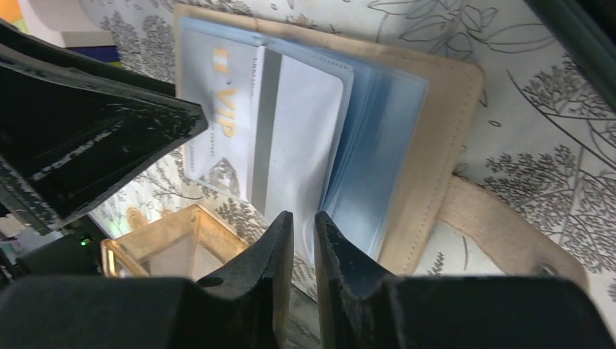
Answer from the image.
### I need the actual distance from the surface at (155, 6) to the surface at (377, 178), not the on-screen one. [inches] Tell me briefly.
The straight-line distance between the surface at (155, 6) and the surface at (377, 178) is 6.4in.

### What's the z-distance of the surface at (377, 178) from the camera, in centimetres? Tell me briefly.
Along the camera's viewing axis, the surface at (377, 178) is 14.6cm out.

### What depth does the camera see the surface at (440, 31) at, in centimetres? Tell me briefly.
From the lens, the surface at (440, 31) is about 12.0cm away.

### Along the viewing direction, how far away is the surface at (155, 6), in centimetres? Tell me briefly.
The distance from the camera to the surface at (155, 6) is 19.6cm.

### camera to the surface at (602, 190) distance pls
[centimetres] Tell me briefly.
Looking through the camera, the surface at (602, 190) is about 11.0cm away.

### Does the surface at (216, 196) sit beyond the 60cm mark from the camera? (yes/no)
No

